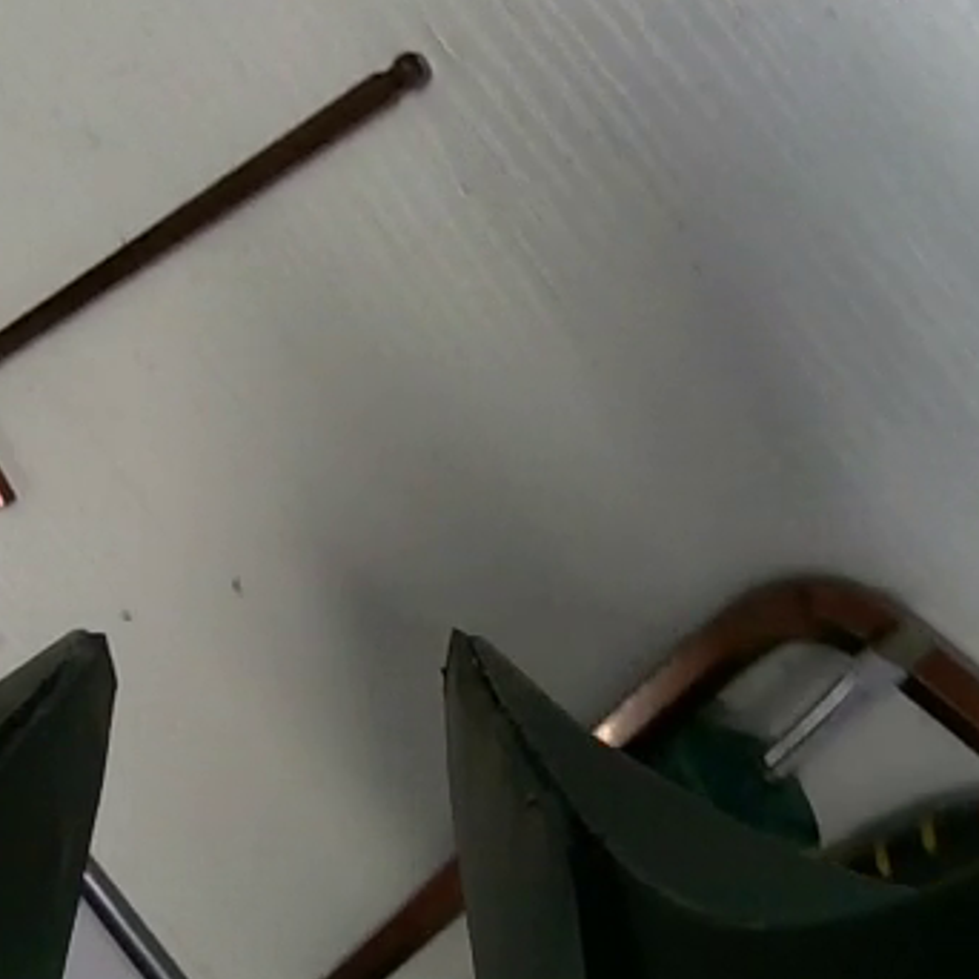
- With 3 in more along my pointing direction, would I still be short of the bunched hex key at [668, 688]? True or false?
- False
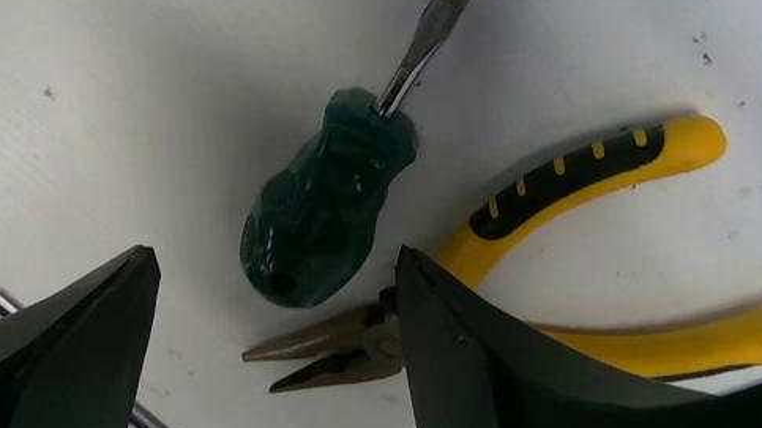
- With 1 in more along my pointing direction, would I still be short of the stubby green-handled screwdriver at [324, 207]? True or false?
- False
